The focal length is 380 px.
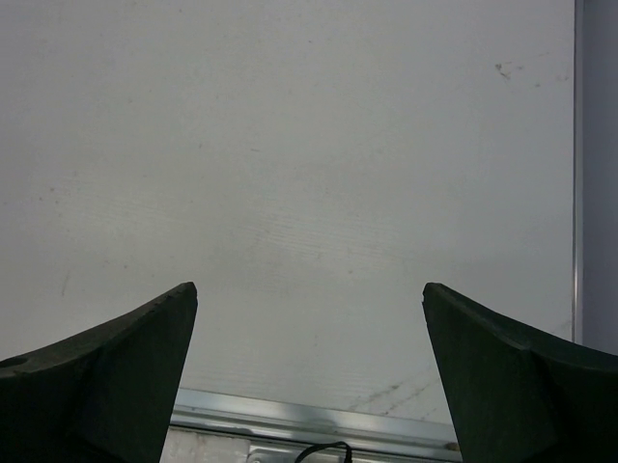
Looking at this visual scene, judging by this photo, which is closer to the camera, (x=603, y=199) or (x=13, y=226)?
(x=13, y=226)

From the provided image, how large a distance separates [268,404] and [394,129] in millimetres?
345

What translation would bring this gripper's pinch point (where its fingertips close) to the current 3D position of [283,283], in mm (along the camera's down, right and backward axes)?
(30, -31, -267)

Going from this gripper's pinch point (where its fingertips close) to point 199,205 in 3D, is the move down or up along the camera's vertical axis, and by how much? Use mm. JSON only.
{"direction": "up", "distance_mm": 55}

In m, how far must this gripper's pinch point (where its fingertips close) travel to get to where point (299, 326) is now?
0.271

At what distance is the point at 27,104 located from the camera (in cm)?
43.3

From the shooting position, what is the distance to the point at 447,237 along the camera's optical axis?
0.440 m

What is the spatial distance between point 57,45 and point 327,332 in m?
0.465

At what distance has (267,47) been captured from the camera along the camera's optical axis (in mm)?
472

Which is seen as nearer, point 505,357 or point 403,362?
point 505,357

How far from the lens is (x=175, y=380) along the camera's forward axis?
4.95 inches

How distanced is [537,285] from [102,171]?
0.515 meters

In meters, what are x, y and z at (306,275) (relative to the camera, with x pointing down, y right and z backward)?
(0.045, -0.008, -0.419)

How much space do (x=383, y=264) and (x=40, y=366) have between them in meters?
0.379

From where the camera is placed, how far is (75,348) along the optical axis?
0.278 ft

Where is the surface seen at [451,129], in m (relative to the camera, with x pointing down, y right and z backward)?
(-0.130, 0.171, -0.469)

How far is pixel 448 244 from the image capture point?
0.439 metres

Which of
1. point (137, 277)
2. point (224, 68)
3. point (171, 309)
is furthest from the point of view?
point (224, 68)

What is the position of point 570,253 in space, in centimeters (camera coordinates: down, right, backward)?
(2.3, 30.7, -45.0)

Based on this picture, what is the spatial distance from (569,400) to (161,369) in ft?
0.341

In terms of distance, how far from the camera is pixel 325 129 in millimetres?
456

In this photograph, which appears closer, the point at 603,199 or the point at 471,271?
the point at 471,271

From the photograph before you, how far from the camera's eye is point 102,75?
1.469 ft

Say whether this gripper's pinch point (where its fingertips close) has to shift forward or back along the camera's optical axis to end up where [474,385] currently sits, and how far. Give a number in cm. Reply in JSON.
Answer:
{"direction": "back", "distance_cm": 4.5}

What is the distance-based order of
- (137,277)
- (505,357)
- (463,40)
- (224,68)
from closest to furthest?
1. (505,357)
2. (137,277)
3. (224,68)
4. (463,40)

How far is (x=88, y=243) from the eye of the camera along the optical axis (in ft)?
1.339

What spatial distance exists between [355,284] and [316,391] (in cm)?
12.1
